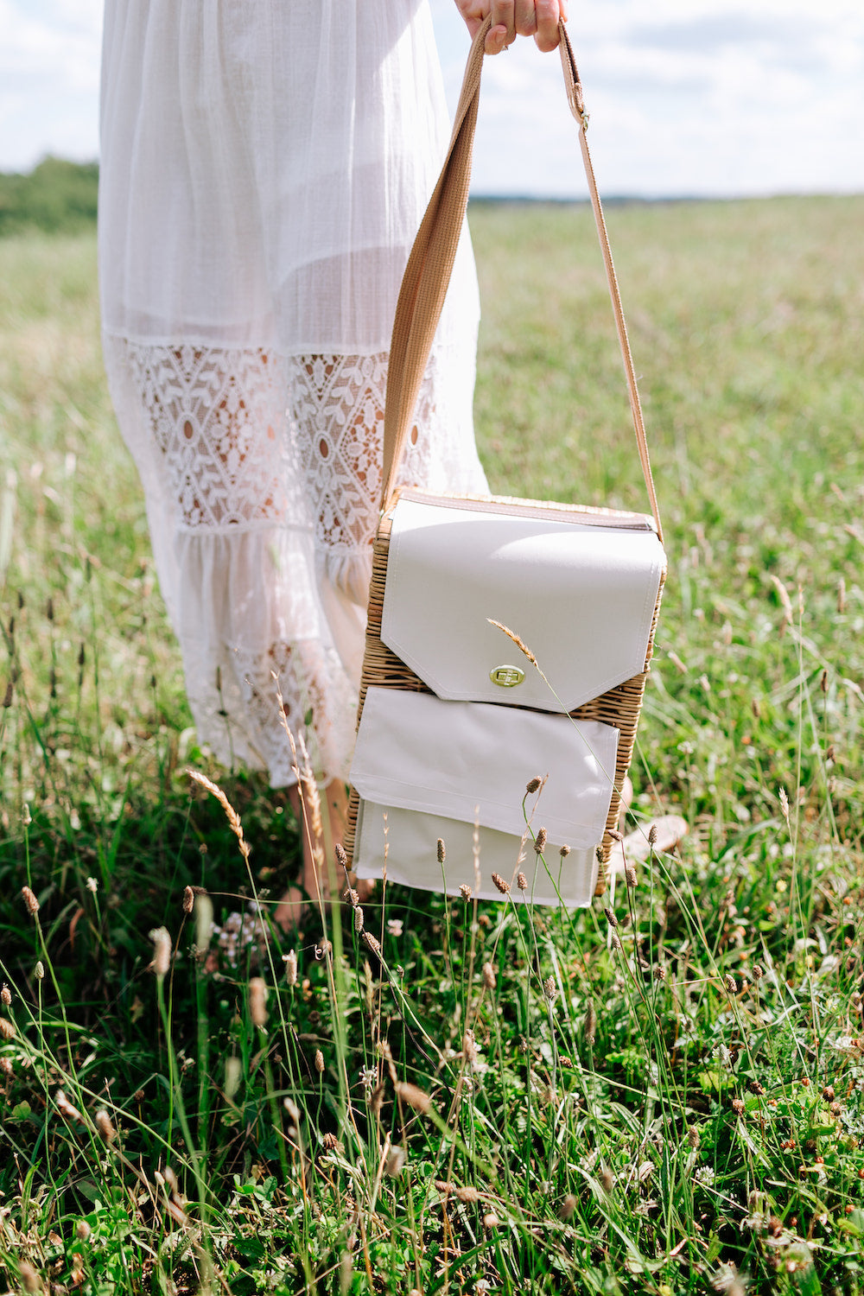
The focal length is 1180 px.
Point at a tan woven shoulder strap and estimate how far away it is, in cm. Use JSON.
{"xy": [443, 254], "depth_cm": 106.8}
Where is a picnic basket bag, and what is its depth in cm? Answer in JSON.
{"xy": [493, 634], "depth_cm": 104.5}
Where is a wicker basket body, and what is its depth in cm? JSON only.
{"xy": [411, 682], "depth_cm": 108.1}
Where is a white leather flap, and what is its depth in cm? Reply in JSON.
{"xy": [524, 594], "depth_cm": 103.0}
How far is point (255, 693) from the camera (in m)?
1.423
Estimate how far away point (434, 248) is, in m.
1.072
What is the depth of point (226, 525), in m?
1.311
